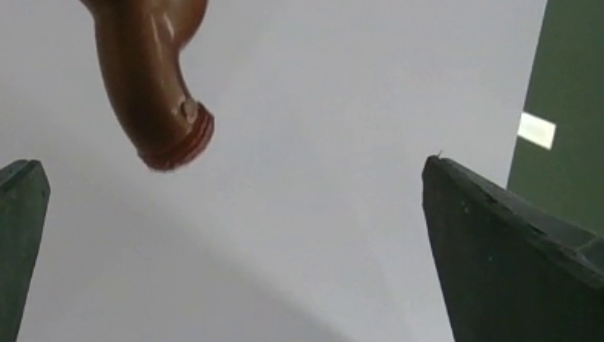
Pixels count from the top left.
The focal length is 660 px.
Operator: depth of pixel column 293, row 128
(in millimetres) A rough figure will do.
Robot: 810 millimetres
Operator: From where the camera sits, does pixel column 311, row 74 lie nearer than pixel column 391, row 287? Return a boolean.
Robot: true
Operator: Depth reading at pixel column 184, row 341? (in millimetres) A rough figure will do.
Robot: 854 millimetres
Operator: Quick one: pixel column 229, row 69 or pixel column 563, row 163, which is farther out from the camera?
Robot: pixel column 563, row 163
Operator: i need the depth for pixel column 5, row 75
(in millimetres) A rough figure will do.
Robot: 662 millimetres
Operator: What is the direct line distance between pixel column 391, row 287 and pixel column 184, row 341? (in millimetres) A rough figure will do.
Robot: 296 millimetres
